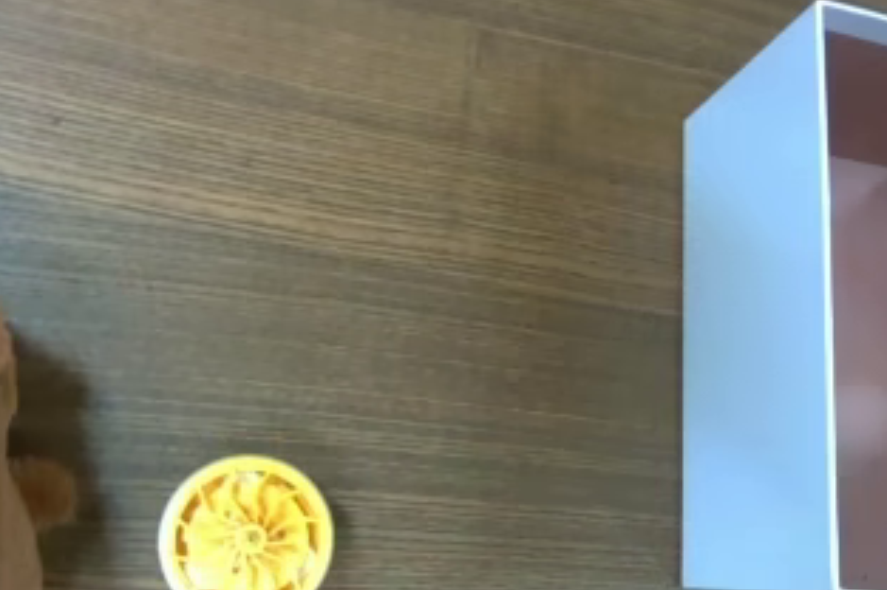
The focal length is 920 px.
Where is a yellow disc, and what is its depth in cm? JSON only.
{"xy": [245, 523], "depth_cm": 27.4}
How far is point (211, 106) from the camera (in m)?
0.321
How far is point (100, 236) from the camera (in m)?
0.302
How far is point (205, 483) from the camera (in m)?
0.276
